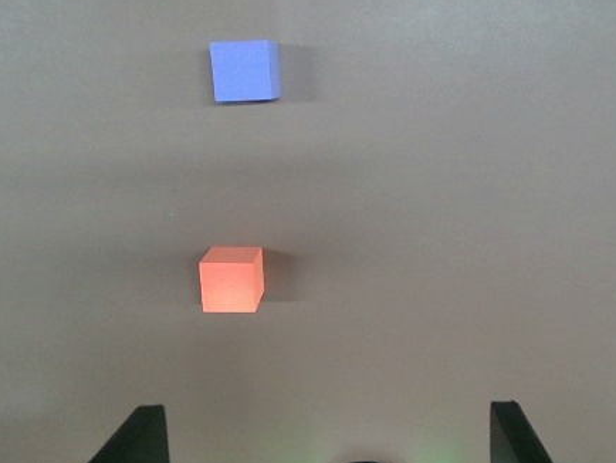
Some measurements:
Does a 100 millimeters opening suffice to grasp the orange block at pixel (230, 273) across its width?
Yep
